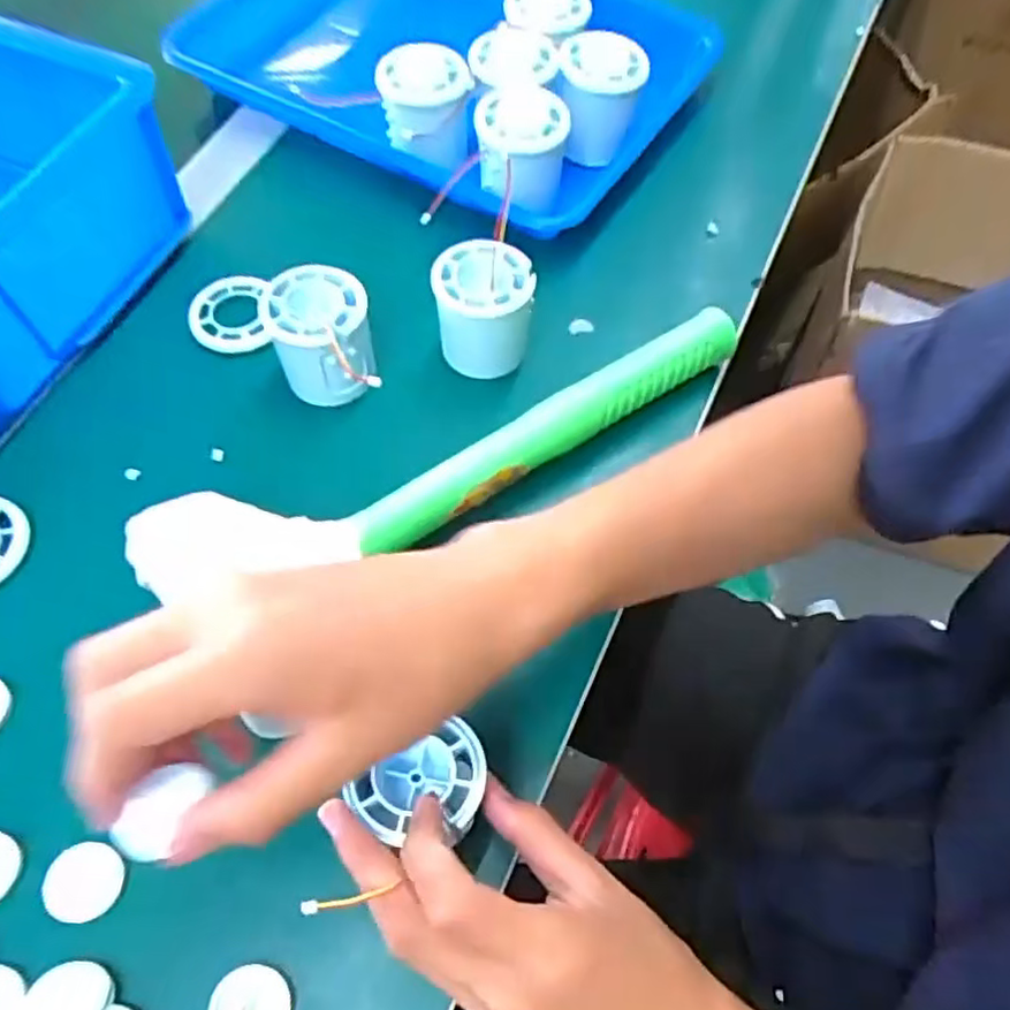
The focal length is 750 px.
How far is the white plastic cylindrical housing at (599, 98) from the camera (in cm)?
50.1
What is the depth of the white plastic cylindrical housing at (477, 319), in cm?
43.0
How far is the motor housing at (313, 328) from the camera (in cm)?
41.8
